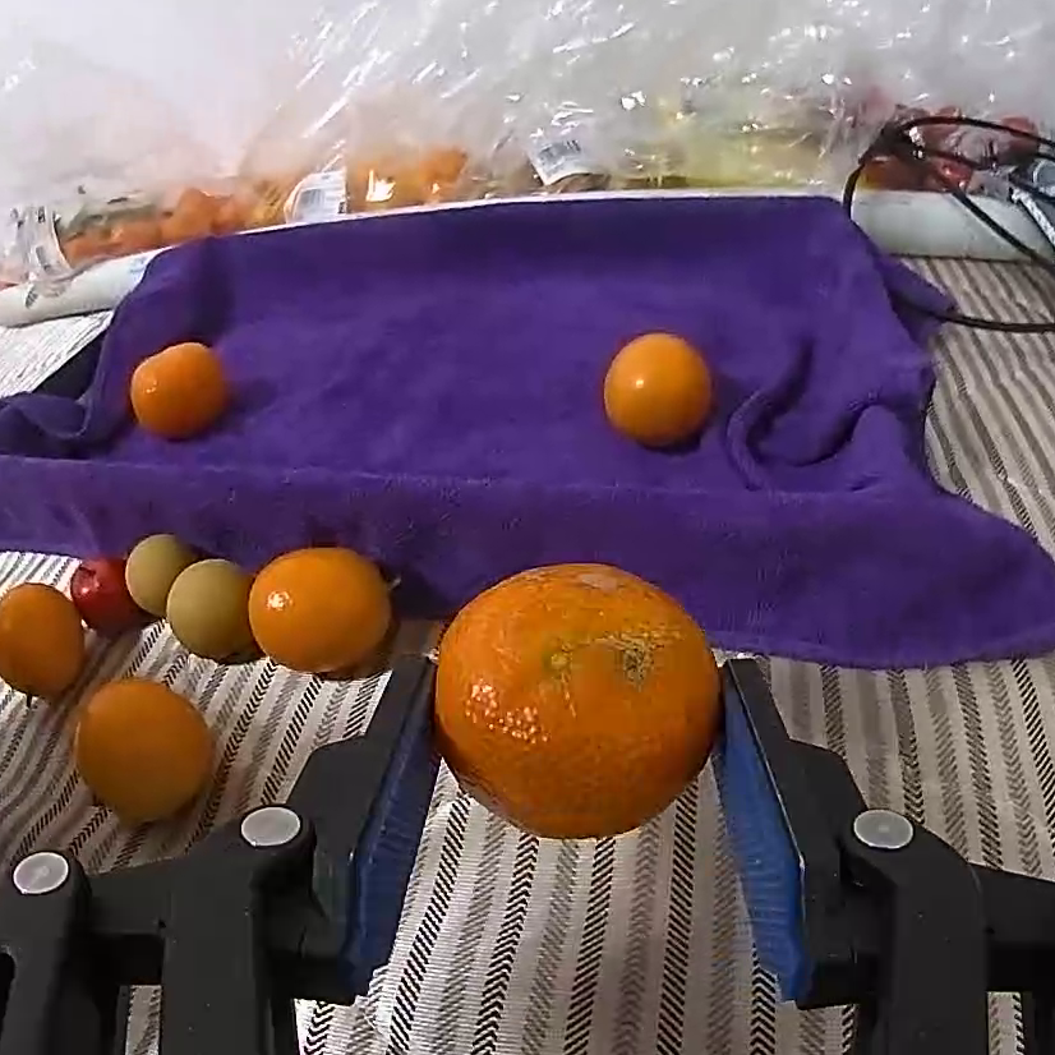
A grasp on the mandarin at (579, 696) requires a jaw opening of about 4 cm.
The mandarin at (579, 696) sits 10 cm from the camera.
